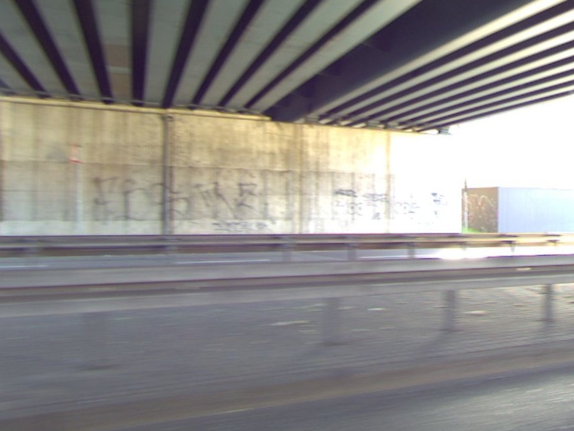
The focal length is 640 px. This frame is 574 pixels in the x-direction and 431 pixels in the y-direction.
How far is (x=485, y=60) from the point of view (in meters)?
17.0

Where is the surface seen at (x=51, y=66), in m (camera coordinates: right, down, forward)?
(-8.02, -5.01, 24.02)

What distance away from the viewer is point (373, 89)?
22681 mm

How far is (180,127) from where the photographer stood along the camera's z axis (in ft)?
84.3

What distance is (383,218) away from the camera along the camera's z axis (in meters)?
29.0

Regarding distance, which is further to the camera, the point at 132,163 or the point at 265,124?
the point at 265,124

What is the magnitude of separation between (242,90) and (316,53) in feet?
22.7

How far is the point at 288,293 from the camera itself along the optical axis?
5374 millimetres

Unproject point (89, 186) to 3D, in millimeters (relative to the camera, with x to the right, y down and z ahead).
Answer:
(-6916, -1004, 24614)

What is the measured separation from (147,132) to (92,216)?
355 cm

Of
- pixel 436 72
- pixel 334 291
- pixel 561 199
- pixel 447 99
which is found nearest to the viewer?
pixel 334 291

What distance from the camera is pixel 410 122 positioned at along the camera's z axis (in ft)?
101

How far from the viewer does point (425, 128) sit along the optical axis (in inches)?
1170

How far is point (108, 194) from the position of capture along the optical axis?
2480cm

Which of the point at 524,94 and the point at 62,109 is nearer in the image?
the point at 524,94

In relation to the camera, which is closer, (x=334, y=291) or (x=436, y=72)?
(x=334, y=291)

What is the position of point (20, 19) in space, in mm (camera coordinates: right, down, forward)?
(-5752, -4155, 15286)

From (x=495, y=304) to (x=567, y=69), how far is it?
13.0 meters

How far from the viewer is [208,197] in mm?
26095

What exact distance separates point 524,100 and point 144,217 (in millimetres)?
15021

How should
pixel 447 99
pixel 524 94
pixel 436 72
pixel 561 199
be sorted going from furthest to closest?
pixel 561 199 > pixel 447 99 > pixel 524 94 > pixel 436 72

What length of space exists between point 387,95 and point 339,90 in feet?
7.38

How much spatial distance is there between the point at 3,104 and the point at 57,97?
5.42 feet
